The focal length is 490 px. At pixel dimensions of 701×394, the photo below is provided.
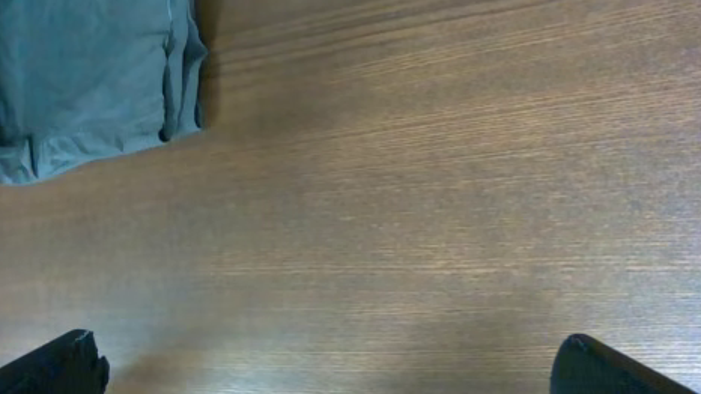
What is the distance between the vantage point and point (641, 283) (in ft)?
0.994

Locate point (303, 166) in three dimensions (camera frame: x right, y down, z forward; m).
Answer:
(-0.039, -0.025, 0.393)

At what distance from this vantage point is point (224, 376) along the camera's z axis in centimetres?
40.2

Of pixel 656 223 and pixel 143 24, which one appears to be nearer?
pixel 656 223

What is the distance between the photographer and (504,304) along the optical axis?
330 millimetres

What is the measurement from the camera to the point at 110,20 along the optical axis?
457 mm

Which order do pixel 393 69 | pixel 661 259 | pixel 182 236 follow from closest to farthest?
pixel 661 259 < pixel 393 69 < pixel 182 236

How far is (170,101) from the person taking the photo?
1.378 ft

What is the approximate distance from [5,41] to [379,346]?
19.97 inches

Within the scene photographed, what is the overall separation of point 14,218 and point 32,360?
0.544 meters

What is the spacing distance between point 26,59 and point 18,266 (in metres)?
0.222

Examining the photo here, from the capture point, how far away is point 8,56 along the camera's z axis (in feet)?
1.651

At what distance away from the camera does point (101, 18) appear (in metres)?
0.462

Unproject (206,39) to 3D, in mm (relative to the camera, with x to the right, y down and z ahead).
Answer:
(-133, -146, 441)

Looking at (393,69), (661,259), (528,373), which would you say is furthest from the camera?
(393,69)

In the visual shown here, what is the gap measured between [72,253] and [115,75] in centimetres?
18.4

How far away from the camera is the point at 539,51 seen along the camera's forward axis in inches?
13.20

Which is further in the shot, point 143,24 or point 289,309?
point 143,24

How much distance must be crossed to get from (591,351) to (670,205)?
263 mm

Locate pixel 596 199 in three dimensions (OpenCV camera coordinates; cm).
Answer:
(15.5, 0.1, 31.5)

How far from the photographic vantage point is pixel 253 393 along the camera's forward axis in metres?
0.391

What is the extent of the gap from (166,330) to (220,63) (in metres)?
0.243

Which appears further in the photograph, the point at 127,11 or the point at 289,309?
the point at 127,11
